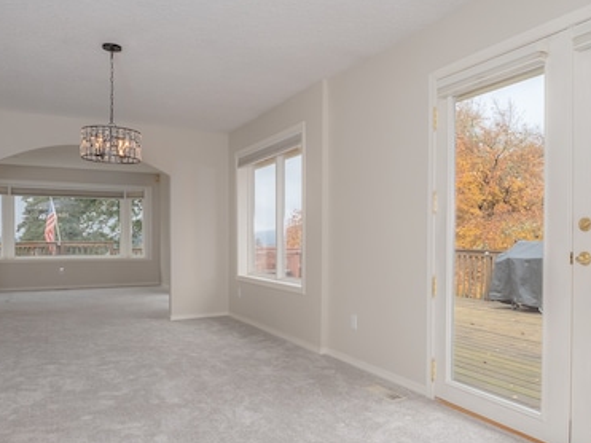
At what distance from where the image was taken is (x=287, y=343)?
5004mm

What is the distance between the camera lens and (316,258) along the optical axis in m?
4.68

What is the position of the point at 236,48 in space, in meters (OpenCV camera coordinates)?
(-0.43, -1.29, 3.91)

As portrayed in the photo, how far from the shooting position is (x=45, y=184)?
10.2 m

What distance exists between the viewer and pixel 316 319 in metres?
4.66

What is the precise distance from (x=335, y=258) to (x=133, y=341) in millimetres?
2276

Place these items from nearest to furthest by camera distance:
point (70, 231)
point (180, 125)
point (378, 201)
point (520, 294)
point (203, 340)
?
point (520, 294)
point (378, 201)
point (203, 340)
point (180, 125)
point (70, 231)

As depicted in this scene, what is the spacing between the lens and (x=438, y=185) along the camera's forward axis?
3.25 meters

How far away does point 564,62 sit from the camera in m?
2.42

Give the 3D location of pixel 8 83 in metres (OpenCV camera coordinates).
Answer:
(-2.58, -1.25, 4.90)

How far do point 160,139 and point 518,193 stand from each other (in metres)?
4.90

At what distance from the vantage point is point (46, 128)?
616 cm

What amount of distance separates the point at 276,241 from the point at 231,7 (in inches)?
118

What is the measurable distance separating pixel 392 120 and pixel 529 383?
202cm

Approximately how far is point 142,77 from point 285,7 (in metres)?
1.94

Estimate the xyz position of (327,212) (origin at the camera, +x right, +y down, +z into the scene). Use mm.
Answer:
(297, -77, 4576)

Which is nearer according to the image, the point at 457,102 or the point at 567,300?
the point at 567,300

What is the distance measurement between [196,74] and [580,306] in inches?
139

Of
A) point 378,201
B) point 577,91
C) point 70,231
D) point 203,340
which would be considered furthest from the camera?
point 70,231

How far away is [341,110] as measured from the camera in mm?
4405

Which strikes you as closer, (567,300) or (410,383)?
(567,300)

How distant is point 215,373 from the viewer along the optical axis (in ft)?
12.9
